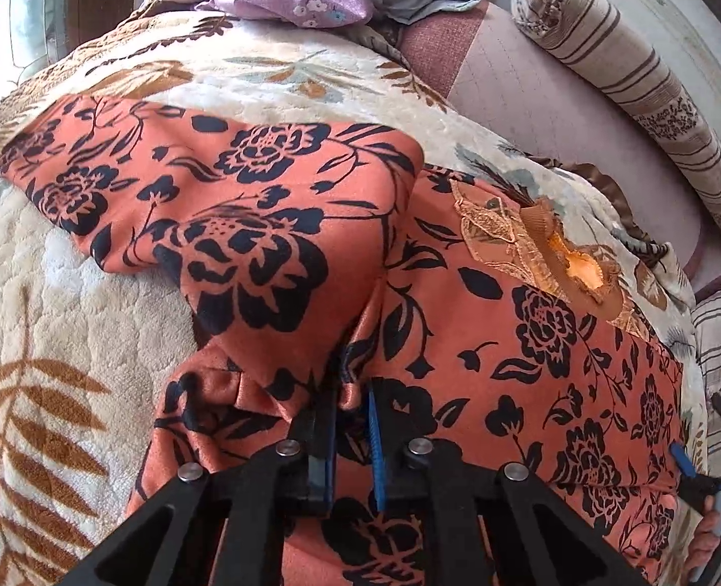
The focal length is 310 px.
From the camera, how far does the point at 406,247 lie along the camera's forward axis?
17.6 centimetres

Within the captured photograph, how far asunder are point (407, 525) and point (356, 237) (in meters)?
0.118

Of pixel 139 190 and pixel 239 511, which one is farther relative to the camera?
pixel 139 190

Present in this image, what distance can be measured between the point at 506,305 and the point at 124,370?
20.5cm

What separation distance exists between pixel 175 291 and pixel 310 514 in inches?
4.51

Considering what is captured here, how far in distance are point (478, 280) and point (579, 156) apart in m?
0.391

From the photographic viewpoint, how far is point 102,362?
98 millimetres

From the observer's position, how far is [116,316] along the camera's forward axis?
110 mm

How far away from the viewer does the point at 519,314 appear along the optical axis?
17.7cm

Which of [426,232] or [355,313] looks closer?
[355,313]

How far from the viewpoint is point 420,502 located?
0.061m

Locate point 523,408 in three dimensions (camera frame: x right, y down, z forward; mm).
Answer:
(91, 62, 147)

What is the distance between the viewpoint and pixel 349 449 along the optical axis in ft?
0.376

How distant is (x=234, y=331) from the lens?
0.305ft

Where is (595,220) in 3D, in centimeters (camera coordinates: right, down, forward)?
(33.8, -10.8, 34.9)

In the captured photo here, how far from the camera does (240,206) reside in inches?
5.38

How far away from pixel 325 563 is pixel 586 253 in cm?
33.0

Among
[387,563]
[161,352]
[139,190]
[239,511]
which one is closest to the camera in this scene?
[239,511]

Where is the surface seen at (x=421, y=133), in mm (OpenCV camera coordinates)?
(63, -160, 283)

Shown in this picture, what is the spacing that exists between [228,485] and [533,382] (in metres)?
0.165

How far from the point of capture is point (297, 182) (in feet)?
0.492

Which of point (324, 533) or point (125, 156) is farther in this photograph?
point (125, 156)

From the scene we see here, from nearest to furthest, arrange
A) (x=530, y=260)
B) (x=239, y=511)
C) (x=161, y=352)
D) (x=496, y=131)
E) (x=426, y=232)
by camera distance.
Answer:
(x=239, y=511) → (x=161, y=352) → (x=426, y=232) → (x=530, y=260) → (x=496, y=131)
